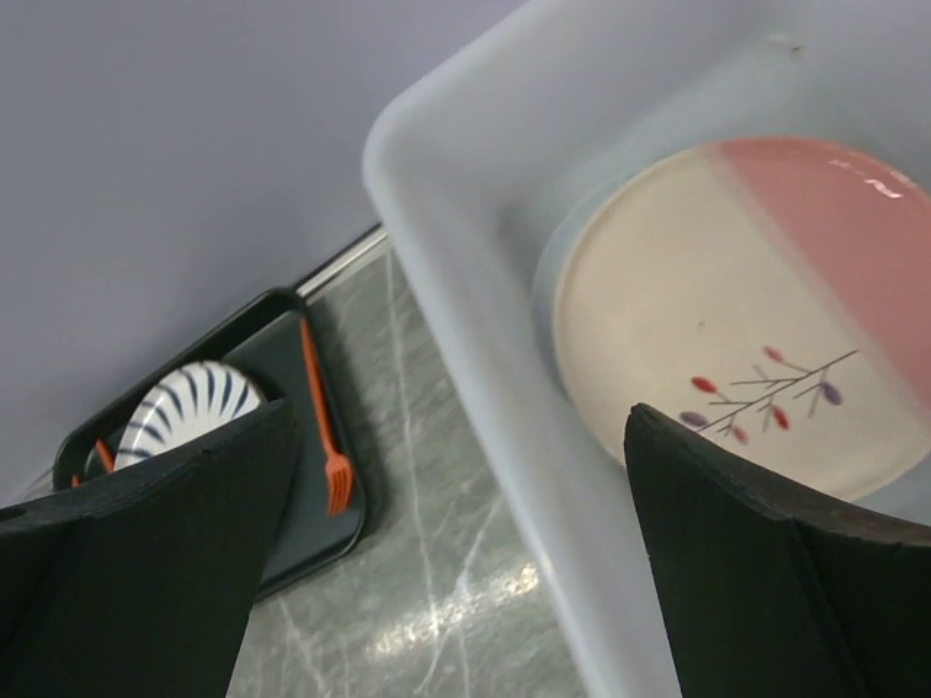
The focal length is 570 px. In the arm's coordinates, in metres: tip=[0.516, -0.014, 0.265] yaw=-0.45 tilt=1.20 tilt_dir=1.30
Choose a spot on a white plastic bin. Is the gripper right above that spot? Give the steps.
White plastic bin: at (579, 90)
Going straight down, the gripper lands at: (623, 470)
Offset right in the image ≈ -0.007 m
Offset up in the image ≈ 0.247 m
Image right, in the arm's axes = (cos(yaw), sin(yaw)) = (cos(-0.45), sin(-0.45)) = (0.900, -0.435)
Image up, in the arm's axes = (-sin(yaw), cos(yaw)) = (0.435, 0.900)
Move = offset right · image right + offset up · image up = -0.007 · (0.900, -0.435) + 0.247 · (0.435, 0.900) = (0.101, 0.225) m
Target = tip + move = (0.516, -0.014) + (0.101, 0.225) = (0.617, 0.211) m
Distance to move = √(0.101² + 0.225²) = 0.247 m
Lined up (within 0.02 m)? 0.247 ≥ 0.02, so no
